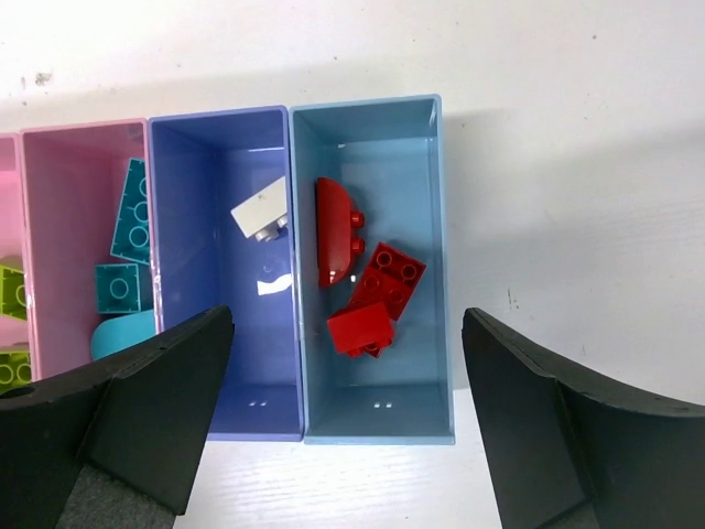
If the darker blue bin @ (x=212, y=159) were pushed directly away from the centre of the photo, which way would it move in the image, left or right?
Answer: Left.
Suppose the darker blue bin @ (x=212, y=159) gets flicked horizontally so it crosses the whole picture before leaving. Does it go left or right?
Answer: Right.
